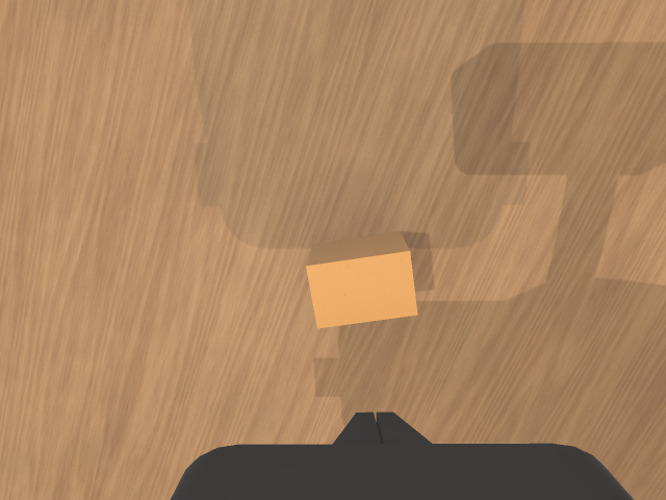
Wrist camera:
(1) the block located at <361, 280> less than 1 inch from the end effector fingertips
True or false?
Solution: false
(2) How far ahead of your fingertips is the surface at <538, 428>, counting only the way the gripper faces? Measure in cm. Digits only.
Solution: 3.9
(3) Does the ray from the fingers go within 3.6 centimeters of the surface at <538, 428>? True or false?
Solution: false
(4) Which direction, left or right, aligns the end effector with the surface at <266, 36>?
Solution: left
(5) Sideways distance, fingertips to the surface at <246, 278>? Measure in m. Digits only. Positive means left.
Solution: 0.048
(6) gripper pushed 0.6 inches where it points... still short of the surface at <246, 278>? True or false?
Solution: true
